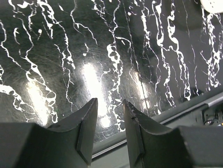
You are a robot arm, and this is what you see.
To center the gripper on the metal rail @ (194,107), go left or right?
Right.
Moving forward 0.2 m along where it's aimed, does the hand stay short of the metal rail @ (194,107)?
No.
